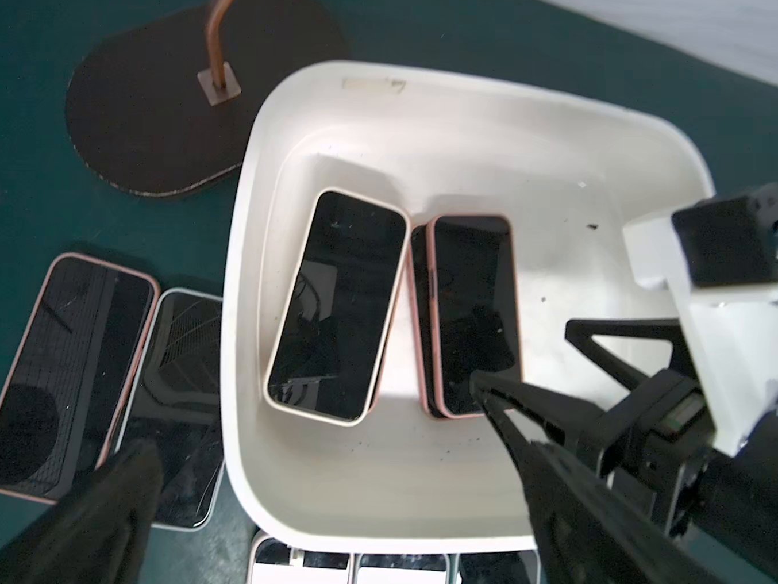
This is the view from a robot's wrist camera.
Operator: Depth to the pink-cased phone at pixel 70,254, please. [mm]
Robot: About 274 millimeters
Operator: What's the actual width across the pink phone at pixel 66,386, in mm?
Robot: About 79 millimeters
Operator: how far the pink-cased phone at pixel 70,254 from the pink phone at pixel 66,386
[mm]
Robot: About 85 millimeters
Operator: What's the depth of the pink phone at pixel 66,386 in this frame, in mm?
Robot: About 266 millimeters
